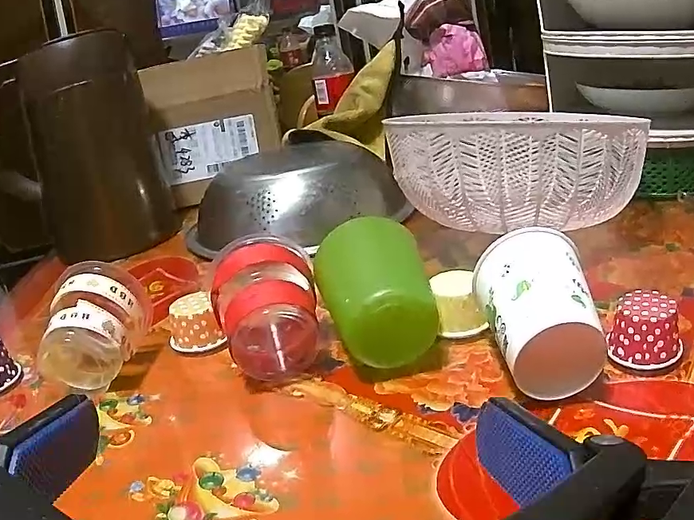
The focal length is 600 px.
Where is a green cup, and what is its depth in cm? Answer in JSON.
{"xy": [368, 269], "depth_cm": 33.6}
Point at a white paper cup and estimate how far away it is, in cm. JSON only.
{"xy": [533, 293], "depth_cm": 27.7}
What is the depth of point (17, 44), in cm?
111.5
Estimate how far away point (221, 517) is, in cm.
25.5
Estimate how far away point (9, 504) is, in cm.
6.8
